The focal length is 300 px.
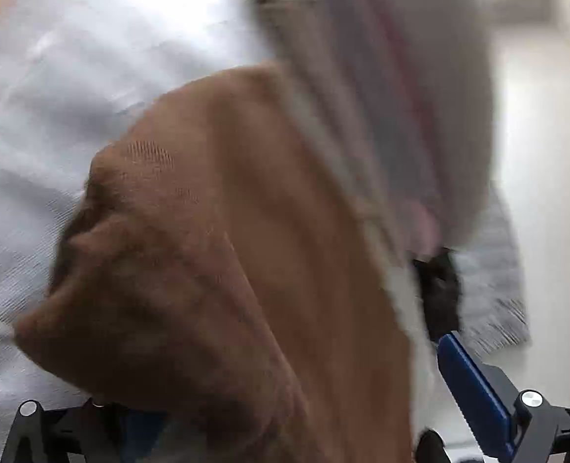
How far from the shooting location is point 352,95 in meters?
0.56

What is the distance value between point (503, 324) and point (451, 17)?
187.9 centimetres

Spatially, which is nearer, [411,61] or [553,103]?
[411,61]

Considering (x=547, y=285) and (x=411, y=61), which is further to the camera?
(x=547, y=285)

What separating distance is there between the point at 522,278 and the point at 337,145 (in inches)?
69.54

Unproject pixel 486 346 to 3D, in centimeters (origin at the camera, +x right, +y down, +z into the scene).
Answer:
(129.0, 72.9, 155.6)

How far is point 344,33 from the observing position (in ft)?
1.58

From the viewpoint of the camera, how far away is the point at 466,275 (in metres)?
1.70

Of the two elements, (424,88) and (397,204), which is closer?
(424,88)

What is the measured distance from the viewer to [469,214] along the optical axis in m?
0.72

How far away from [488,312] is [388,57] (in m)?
1.77

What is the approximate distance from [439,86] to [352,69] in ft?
0.57

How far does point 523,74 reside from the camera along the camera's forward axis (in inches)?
68.03

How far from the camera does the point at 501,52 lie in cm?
183.8

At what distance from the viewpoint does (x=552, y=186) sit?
1.52 metres

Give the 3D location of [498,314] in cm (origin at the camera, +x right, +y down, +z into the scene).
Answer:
(136.6, 51.7, 156.1)

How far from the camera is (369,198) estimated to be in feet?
2.25

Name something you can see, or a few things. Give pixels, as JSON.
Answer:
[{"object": "brown knitted garment", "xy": [238, 273]}, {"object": "white quilted bed cover", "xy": [21, 124]}]
